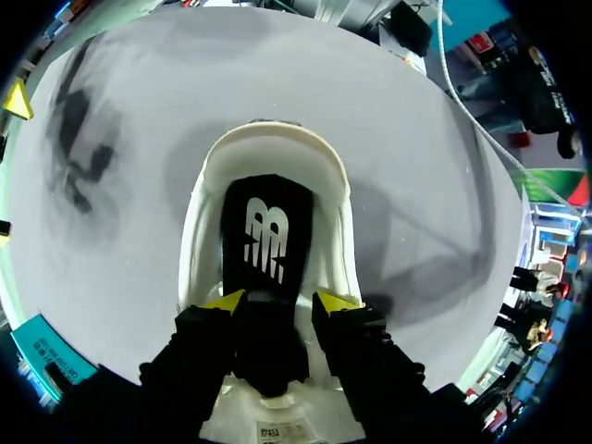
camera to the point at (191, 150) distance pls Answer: 15.4 centimeters.
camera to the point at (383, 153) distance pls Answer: 18.4 centimeters.
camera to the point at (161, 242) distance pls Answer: 15.6 centimeters.
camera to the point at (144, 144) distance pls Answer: 14.5 centimeters.
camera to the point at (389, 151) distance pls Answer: 18.5 centimeters.
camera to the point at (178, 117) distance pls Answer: 14.8 centimeters.
